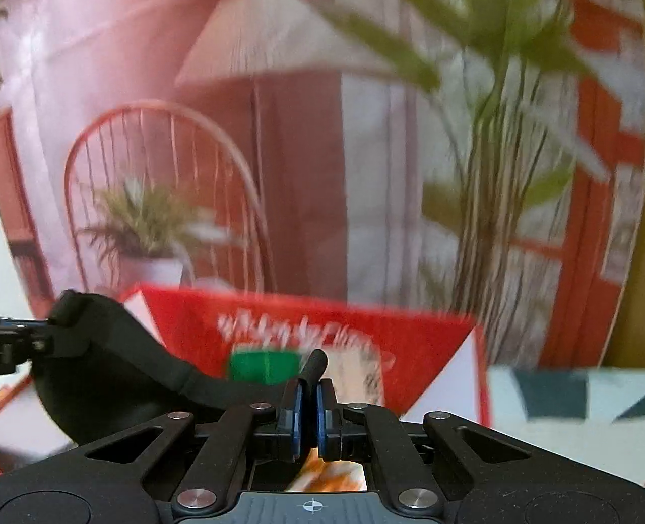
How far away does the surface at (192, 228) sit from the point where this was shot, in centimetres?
53.6

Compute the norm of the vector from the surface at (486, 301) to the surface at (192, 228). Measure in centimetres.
42.7

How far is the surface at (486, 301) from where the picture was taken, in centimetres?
46.4

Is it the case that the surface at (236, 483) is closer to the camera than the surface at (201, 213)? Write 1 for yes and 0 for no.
1

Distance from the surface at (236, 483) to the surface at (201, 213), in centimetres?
50.2

